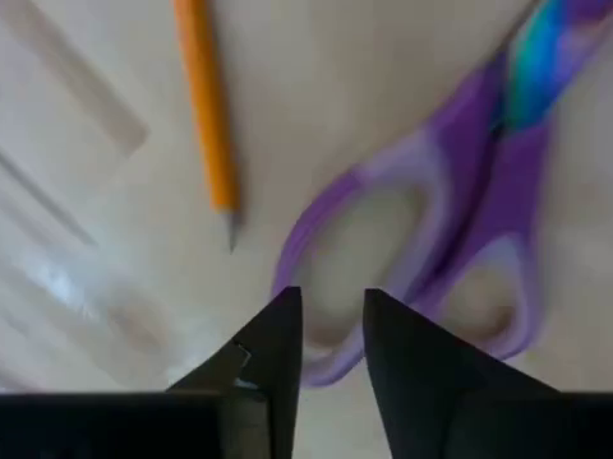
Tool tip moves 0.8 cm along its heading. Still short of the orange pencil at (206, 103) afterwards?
yes
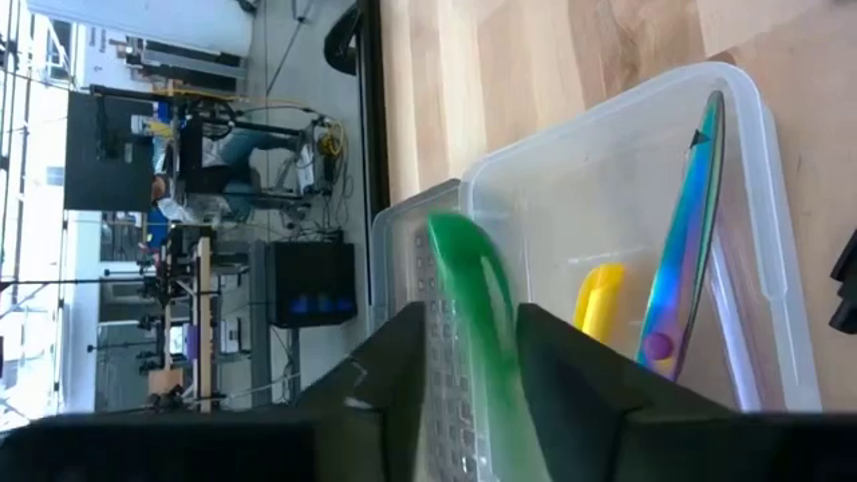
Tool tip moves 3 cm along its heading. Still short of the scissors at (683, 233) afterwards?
yes
